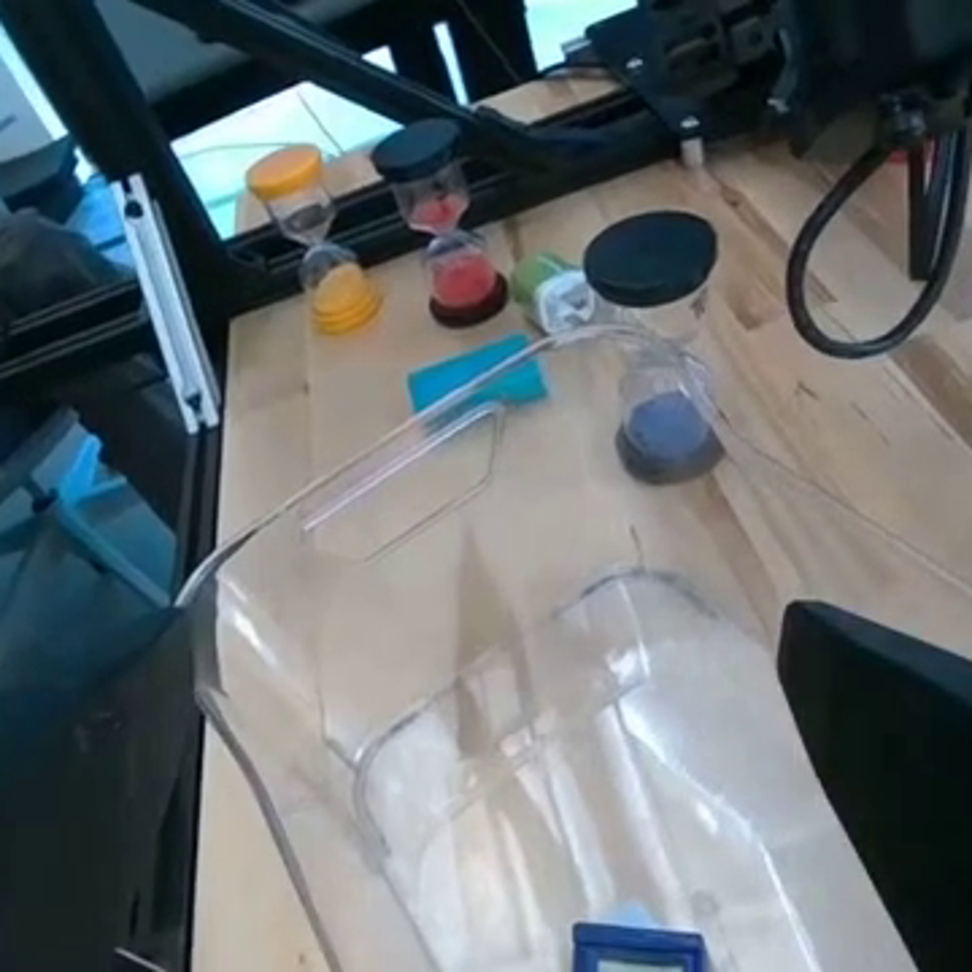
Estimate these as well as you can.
### Would it be false to say the flat teal rectangle at 479,382 is to the left of the black cylinder at 654,355 from the camera's view?
No.

### If the black cylinder at 654,355 is to end up where the flat teal rectangle at 479,382 is now, must it go right or left in the camera view?
Left.

